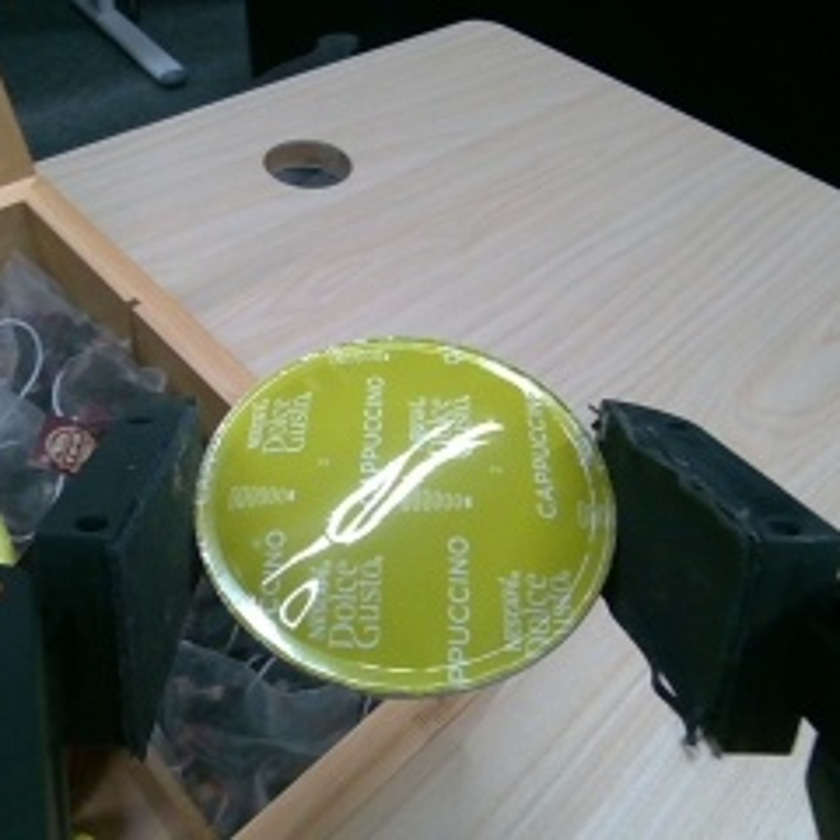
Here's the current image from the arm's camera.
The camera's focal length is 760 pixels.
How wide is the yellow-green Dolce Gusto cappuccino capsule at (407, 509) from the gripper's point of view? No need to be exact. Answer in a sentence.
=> Width-wise, the yellow-green Dolce Gusto cappuccino capsule at (407, 509) comes in at 2 in.
